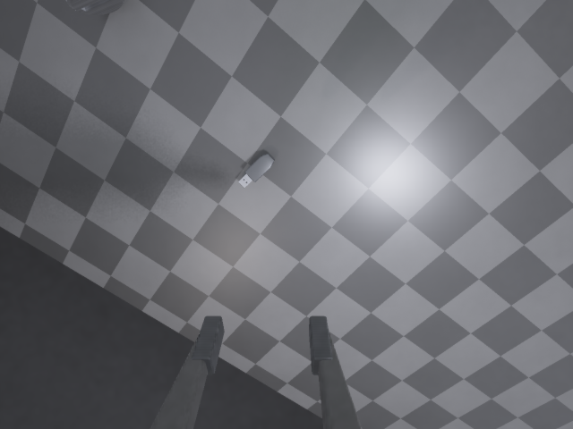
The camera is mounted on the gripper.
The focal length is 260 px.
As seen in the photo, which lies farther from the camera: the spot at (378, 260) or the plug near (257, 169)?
That's the spot at (378, 260).
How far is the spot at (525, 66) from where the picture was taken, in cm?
The camera is 20.6 centimeters from the spot at (525, 66).
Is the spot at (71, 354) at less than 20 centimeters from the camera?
nope
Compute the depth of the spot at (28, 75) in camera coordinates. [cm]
It's about 23.4 centimeters away.
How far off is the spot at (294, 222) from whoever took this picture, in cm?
Estimated at 26.7 centimeters.
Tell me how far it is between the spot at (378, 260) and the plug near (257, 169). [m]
It comes to 0.156 meters.
